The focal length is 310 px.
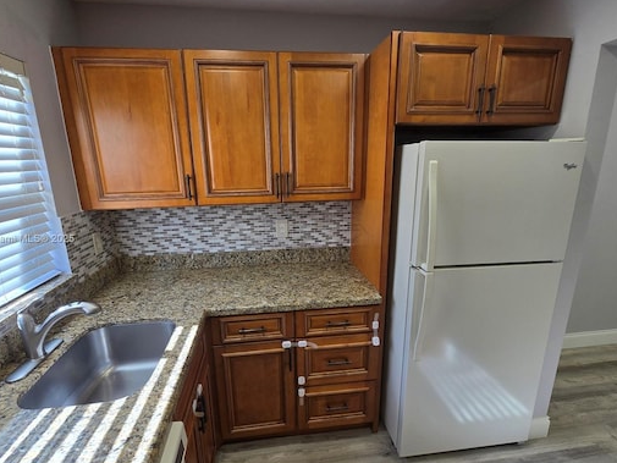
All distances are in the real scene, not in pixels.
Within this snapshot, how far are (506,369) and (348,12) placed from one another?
215 cm

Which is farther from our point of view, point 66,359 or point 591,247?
point 591,247

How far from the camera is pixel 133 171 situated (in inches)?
64.0

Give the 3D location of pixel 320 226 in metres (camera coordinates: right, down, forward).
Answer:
(0.08, -0.03, 2.10)

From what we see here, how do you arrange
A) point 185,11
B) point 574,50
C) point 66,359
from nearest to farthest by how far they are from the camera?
1. point 66,359
2. point 574,50
3. point 185,11

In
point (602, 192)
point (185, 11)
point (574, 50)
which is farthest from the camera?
point (602, 192)

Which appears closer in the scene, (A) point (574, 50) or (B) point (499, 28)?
(A) point (574, 50)

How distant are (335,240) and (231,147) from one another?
915mm

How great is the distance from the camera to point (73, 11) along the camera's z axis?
5.52 feet

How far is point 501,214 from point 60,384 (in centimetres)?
193

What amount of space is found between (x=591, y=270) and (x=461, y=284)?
75.6 inches

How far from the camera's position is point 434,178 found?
1.29 meters

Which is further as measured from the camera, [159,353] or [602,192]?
[602,192]

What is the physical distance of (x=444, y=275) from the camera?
1.42 meters

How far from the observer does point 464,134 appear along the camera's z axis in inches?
79.9

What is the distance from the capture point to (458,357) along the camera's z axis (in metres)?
1.54

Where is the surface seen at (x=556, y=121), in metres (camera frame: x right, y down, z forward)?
(1.23, -0.54, 1.55)

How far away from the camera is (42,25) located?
4.67 feet

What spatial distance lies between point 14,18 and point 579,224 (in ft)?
8.73

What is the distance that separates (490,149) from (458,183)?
188mm

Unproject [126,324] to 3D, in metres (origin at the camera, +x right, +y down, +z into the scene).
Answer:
(-0.82, 0.42, 1.40)

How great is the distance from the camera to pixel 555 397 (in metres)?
2.12

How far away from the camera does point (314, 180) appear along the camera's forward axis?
1.74 meters
